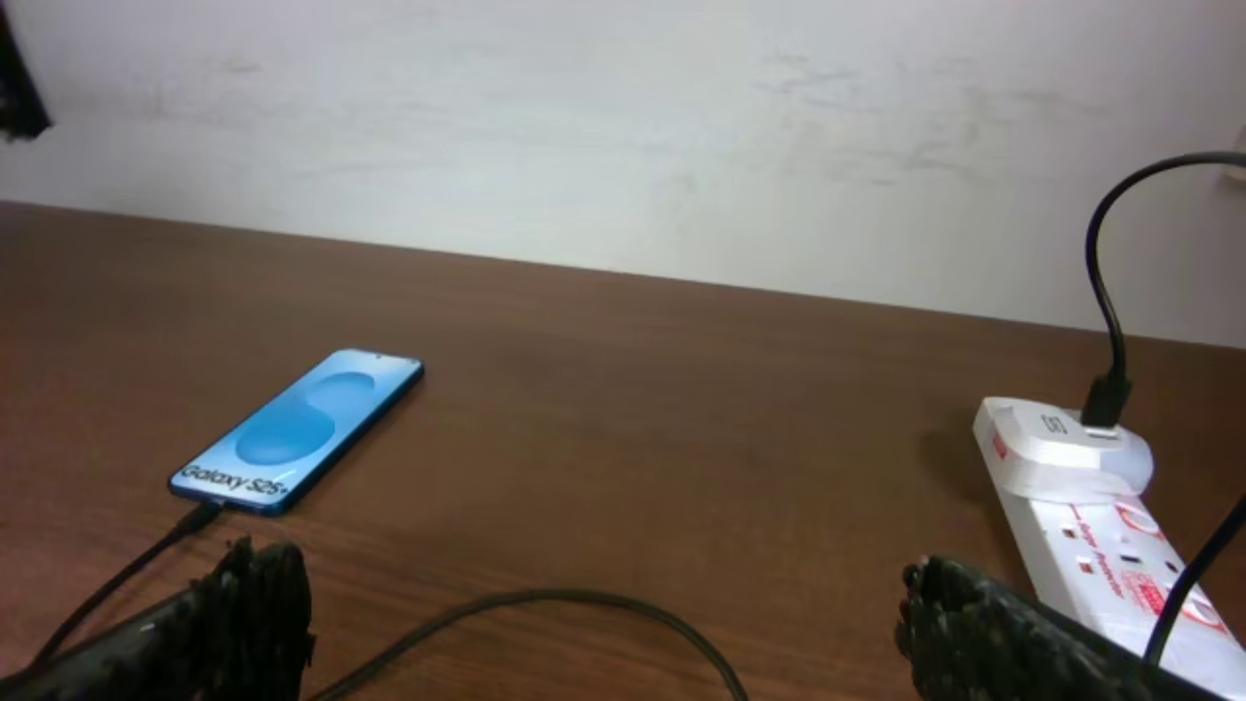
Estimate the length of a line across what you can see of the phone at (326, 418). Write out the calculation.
Physical span ≈ 15.4 cm
Opposite edges: (219, 499), (406, 358)
Span in the image = √((406 - 219)² + (499 - 358)²) = 234 px
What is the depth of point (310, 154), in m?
0.662
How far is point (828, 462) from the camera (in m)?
0.390
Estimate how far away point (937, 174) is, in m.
0.536
